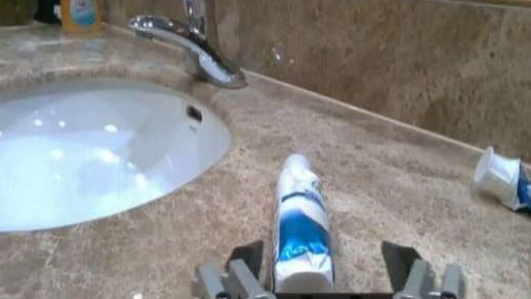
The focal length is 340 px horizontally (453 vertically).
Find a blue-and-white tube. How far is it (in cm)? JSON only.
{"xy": [300, 219], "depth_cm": 19.9}
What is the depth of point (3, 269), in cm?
21.9
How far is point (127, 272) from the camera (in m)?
0.221
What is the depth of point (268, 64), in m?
0.571
